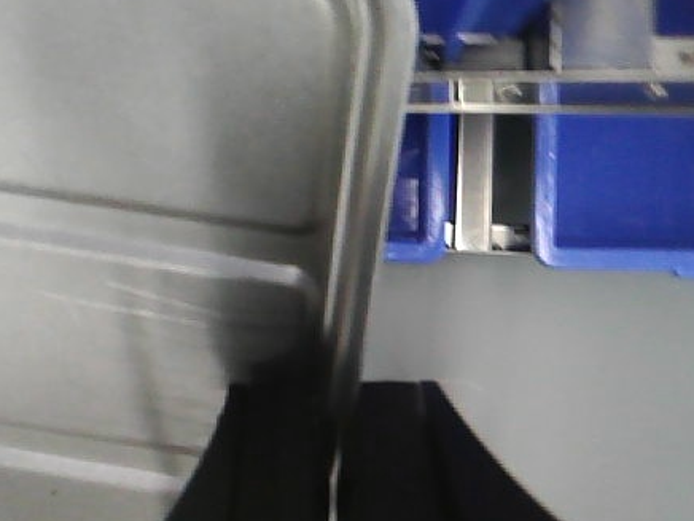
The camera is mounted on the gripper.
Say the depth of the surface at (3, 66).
Somewhere near 107 millimetres.

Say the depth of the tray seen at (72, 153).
Somewhere near 111 millimetres.

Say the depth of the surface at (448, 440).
Somewhere near 95 millimetres.

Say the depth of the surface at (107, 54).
Somewhere near 105 millimetres.

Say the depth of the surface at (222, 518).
Somewhere near 82 millimetres.

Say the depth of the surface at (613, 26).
Somewhere near 294 millimetres.

